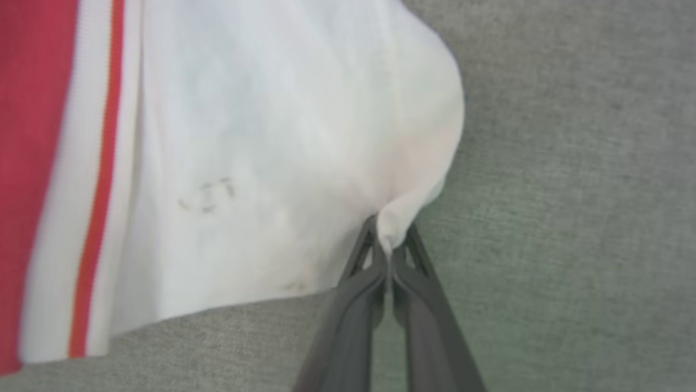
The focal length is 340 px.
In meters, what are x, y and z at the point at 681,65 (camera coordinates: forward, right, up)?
(0.090, 0.100, 0.040)

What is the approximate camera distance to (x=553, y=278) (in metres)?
0.10

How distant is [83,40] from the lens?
0.10 meters

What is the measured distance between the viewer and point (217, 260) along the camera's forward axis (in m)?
0.10

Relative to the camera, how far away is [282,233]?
0.10 m

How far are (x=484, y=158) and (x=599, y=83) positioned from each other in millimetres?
41

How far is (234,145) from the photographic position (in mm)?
95

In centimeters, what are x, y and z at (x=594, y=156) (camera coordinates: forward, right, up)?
(9.4, 7.3, 1.2)

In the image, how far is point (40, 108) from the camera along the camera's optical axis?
9.9 cm

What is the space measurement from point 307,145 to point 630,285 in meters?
0.11

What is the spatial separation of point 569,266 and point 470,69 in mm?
67

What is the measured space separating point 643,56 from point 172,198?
142 mm

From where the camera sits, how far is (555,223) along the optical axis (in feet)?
0.32

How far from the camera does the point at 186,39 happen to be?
93 millimetres

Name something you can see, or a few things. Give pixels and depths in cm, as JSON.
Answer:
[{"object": "garment", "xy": [254, 133], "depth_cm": 9.5}]
